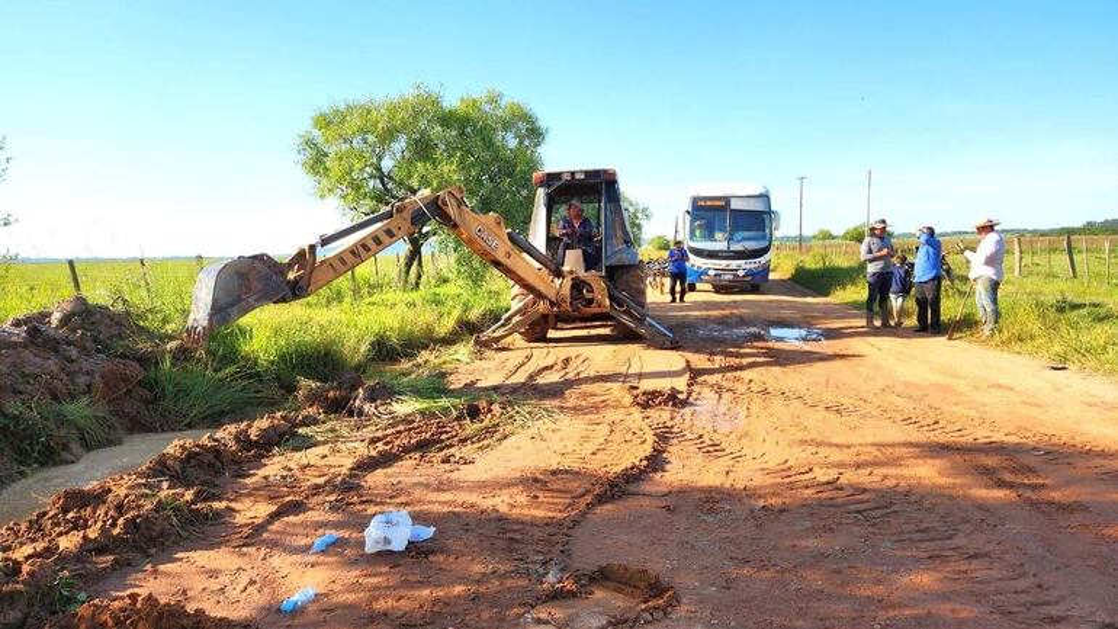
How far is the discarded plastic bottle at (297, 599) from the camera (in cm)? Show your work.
Endpoints: (280, 611), (316, 590)
Real span ~ 18.8 cm
Apparent span = sqrt((316 - 280)**2 + (611 - 590)**2) = 42 px
Focal length ~ 700 px
Distance from the camera = focal length * real span / apparent span = 700 * 18.8 / 42 = 313.3 cm
